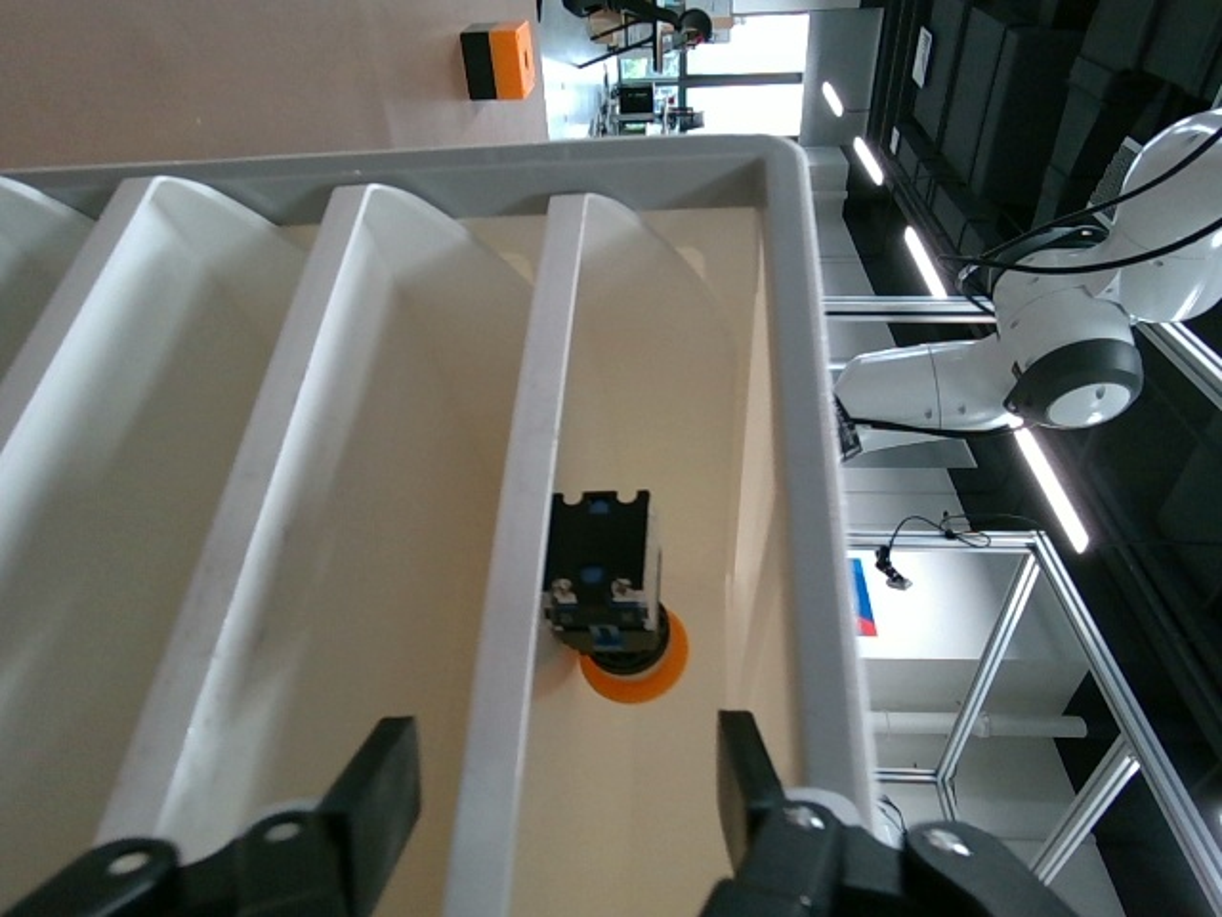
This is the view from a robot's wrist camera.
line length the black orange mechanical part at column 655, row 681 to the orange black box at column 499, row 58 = 774 millimeters
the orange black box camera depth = 804 millimeters
